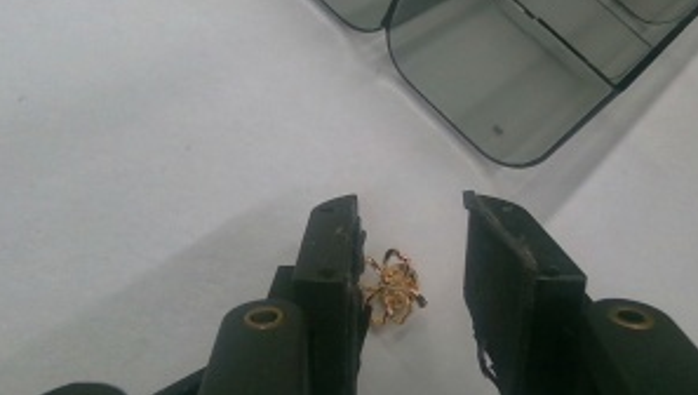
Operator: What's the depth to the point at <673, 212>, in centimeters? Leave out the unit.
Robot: 16.7
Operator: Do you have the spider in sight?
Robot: yes
